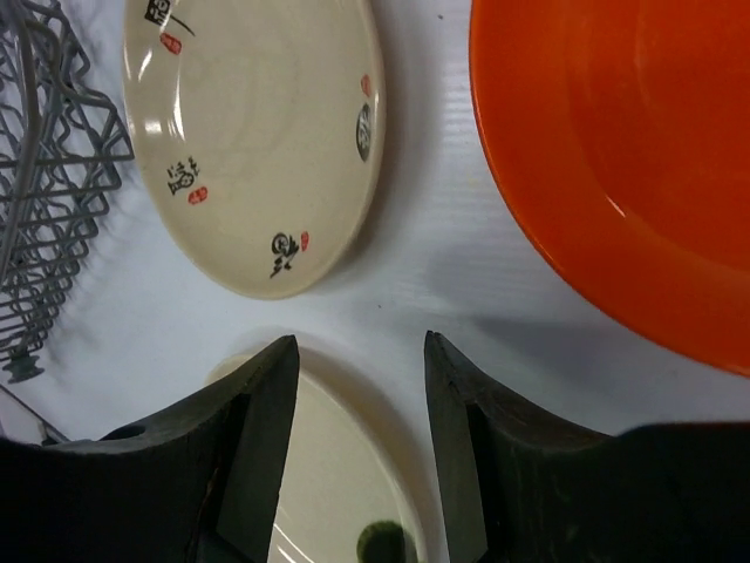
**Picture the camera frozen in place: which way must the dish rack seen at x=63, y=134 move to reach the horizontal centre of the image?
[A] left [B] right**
[B] right

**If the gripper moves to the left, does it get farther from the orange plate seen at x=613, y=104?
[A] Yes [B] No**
[A] Yes

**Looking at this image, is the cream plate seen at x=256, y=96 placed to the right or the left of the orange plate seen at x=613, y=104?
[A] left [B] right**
[A] left

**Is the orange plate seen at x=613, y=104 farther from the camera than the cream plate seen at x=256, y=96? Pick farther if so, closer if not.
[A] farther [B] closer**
[B] closer

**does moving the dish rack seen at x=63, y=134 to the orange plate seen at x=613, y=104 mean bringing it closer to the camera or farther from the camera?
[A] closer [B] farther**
[A] closer

